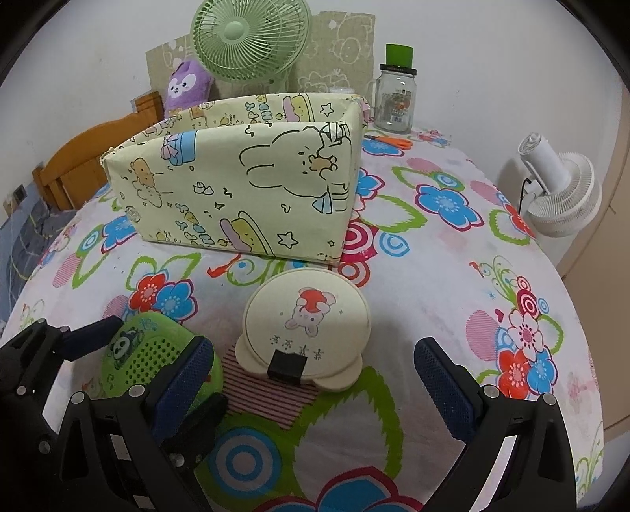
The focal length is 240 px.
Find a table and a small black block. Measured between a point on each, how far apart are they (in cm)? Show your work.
Table: pixel (433, 276), depth ≈ 16.2 cm
Small black block: pixel (286, 364), depth ≈ 11.6 cm
Difference across the image ≈ 11.1 cm
Depth difference = 16.2 − 11.6 = 4.6 cm
Straight-line distance = √(difference across the image² + depth difference²) = √(11.1² + 4.6²) = 12.0 cm
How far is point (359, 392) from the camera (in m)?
0.113
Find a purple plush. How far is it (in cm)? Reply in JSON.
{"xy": [187, 89], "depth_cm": 37.6}
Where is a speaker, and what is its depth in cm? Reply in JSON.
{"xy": [150, 355], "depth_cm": 11.5}
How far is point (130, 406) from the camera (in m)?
0.054
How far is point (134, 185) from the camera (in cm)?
13.8
